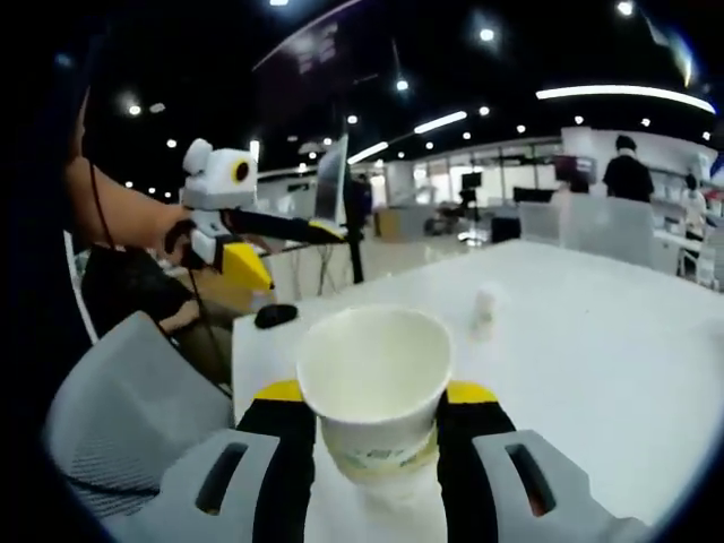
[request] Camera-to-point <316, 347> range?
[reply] about 0.10 m
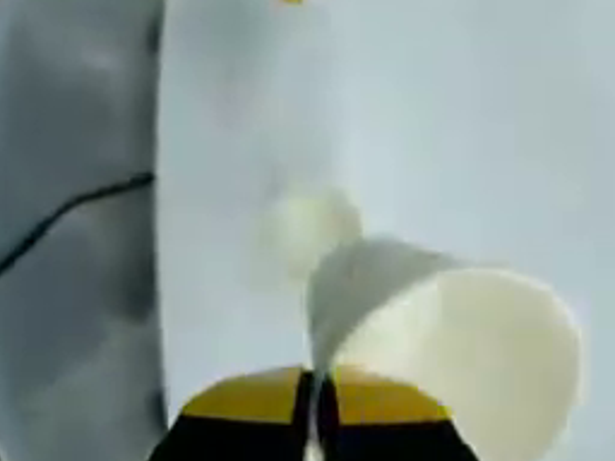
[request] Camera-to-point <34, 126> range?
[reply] about 0.34 m
